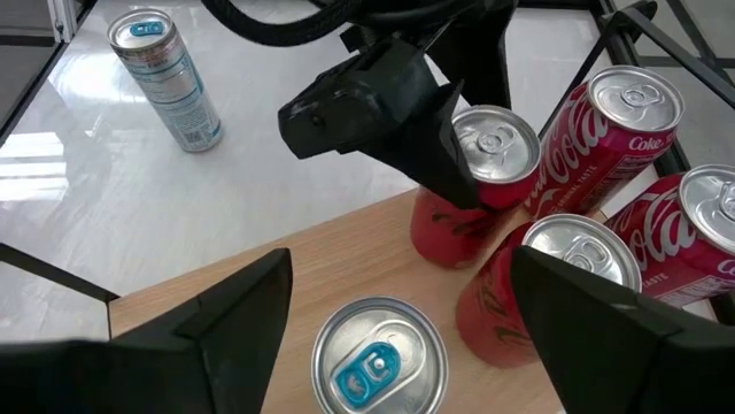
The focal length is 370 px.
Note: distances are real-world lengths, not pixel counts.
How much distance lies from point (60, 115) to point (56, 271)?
1.015 feet

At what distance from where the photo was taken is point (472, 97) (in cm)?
23.8

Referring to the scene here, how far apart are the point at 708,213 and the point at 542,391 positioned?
14.7cm

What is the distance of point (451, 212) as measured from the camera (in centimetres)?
22.7

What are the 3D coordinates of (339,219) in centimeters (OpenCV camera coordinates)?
(-2.1, 1.0, 31.5)

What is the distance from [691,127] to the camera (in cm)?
40.2

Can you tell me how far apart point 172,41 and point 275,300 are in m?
0.304

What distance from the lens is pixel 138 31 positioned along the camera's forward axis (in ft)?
0.993

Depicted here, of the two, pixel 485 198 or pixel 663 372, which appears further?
pixel 485 198

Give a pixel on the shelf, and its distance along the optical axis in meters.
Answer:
(308, 274), 0.291 meters

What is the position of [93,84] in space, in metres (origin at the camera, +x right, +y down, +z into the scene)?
(-0.335, -0.151, 0.459)

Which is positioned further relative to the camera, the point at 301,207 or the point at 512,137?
the point at 301,207

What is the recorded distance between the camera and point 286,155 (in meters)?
0.408

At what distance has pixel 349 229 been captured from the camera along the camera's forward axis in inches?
12.22

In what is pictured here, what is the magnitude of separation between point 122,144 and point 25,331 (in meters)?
0.202

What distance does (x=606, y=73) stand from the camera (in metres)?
0.231

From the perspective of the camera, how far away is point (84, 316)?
0.322 meters
